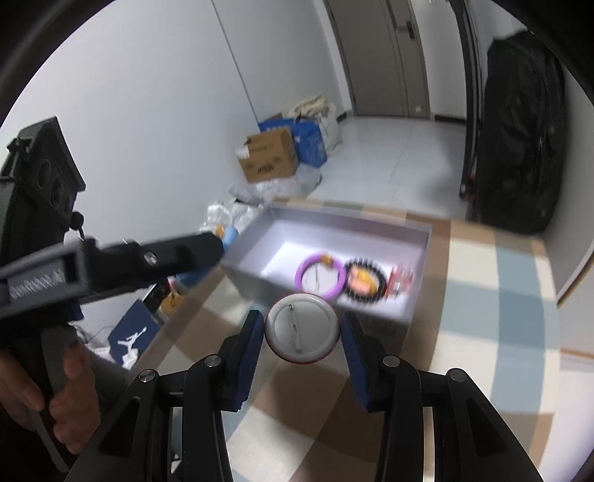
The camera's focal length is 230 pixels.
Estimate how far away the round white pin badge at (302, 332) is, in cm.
12.6
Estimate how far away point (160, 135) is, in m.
0.737
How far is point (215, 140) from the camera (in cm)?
98.2
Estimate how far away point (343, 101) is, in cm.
201.7
